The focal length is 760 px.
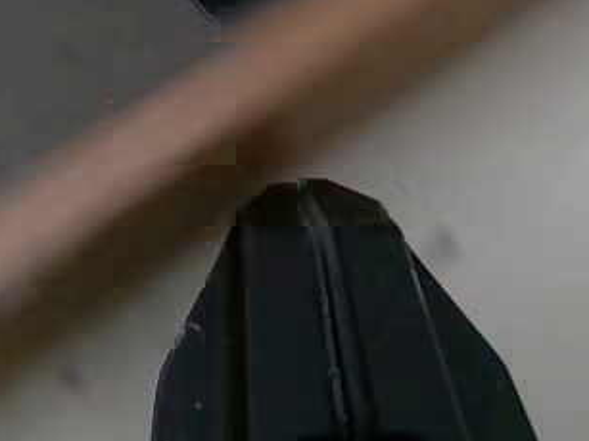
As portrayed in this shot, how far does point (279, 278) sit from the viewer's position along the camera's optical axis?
0.236 ft

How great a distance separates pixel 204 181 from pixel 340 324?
3.3 cm

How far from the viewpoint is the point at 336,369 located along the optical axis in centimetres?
6.5

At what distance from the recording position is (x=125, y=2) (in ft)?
0.321

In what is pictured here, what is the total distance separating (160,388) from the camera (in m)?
0.067

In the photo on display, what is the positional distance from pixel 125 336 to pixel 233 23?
4.2 centimetres

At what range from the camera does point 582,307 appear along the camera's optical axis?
0.101 metres

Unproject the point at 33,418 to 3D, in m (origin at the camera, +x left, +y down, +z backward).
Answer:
(0.032, 0.024, -0.093)

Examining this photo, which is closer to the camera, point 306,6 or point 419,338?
point 419,338

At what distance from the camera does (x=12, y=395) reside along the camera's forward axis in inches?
3.70

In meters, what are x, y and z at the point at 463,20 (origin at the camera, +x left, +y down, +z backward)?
(-0.024, -0.029, -0.108)

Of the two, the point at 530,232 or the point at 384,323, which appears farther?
the point at 530,232

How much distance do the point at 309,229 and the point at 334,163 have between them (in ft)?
0.093

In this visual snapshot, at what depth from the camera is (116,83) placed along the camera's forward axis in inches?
3.64

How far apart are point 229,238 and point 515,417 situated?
0.102 feet

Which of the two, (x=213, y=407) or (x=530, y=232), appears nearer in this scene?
(x=213, y=407)

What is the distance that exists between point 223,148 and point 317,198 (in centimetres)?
1.5

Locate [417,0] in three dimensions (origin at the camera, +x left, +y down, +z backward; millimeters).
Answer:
(-16, -29, -98)

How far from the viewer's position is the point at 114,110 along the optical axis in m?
0.091

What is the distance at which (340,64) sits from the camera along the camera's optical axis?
0.317ft
